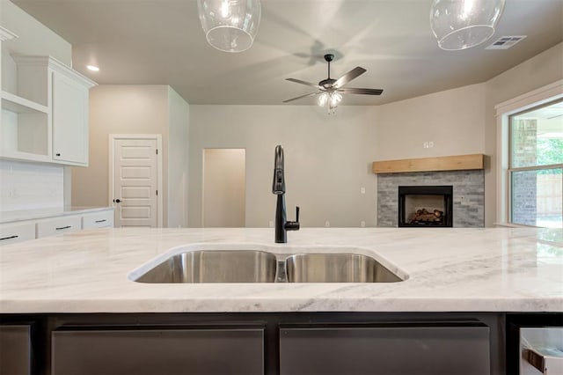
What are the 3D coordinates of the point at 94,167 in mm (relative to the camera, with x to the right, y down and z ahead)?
(-3111, -329, 4387)

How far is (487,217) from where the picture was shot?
4.26 meters

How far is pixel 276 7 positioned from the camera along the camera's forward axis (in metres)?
2.53

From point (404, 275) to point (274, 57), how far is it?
3.44m

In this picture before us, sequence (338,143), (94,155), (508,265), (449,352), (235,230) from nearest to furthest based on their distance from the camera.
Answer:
(449,352)
(508,265)
(235,230)
(94,155)
(338,143)

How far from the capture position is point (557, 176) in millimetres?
3189

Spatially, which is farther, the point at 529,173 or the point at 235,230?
the point at 529,173

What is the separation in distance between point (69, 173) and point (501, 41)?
5369 millimetres

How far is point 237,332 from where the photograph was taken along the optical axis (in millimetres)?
568

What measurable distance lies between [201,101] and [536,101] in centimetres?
533

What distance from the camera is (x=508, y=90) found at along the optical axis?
386cm

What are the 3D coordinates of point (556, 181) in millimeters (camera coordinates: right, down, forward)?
(3335, -69, 3197)

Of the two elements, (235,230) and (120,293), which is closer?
(120,293)

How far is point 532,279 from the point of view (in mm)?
665

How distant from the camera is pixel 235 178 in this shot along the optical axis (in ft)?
22.0

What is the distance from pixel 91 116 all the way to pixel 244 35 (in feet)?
13.8

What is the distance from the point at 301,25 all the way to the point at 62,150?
284 centimetres

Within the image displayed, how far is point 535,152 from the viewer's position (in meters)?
3.54

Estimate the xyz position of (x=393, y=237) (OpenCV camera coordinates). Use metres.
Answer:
(0.54, 0.24, 1.26)

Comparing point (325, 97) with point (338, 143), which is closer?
point (325, 97)

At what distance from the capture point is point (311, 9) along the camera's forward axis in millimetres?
2549

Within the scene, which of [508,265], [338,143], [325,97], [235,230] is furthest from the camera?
[338,143]

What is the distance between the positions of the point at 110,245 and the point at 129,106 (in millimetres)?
4122
